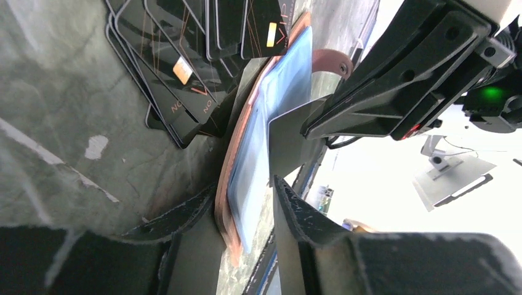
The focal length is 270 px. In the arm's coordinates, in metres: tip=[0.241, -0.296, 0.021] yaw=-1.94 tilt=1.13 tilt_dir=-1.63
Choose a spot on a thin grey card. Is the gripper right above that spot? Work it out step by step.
Thin grey card: pixel (288, 144)
Going straight down, the gripper lands at: (240, 177)
Offset right in the image ≈ 0.072 m
Offset up in the image ≈ -0.019 m, after correcting for the viewing angle (in raw pixels, the point is above the landing spot)
Image right, in the arm's axes = (cos(yaw), sin(yaw)) = (cos(-1.94), sin(-1.94)) = (-0.361, -0.933)
Image up, in the arm's axes = (-sin(yaw), cos(yaw)) = (0.933, -0.361)
Move = offset right · image right + offset up · image up = 0.072 · (-0.361, -0.933) + (-0.019) · (0.933, -0.361) = (-0.044, -0.060) m
New position = tip + move = (0.241, -0.296) + (-0.044, -0.060) = (0.197, -0.356) m
Length of the move = √((-0.044)² + (-0.060)²) = 0.074 m
Lined up (within 0.02 m)? 0.074 ≥ 0.02, so no
